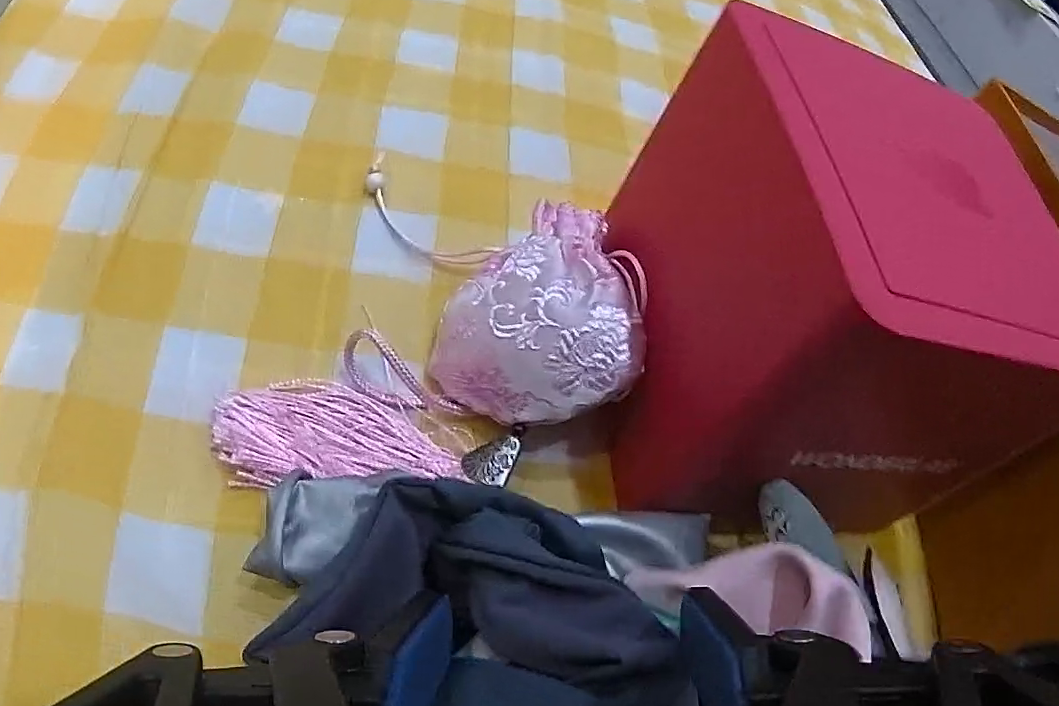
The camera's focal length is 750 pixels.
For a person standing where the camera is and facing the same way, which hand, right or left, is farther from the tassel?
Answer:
right
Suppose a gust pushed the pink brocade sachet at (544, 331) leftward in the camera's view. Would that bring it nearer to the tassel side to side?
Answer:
yes
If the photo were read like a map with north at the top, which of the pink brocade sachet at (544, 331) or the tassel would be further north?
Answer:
the pink brocade sachet
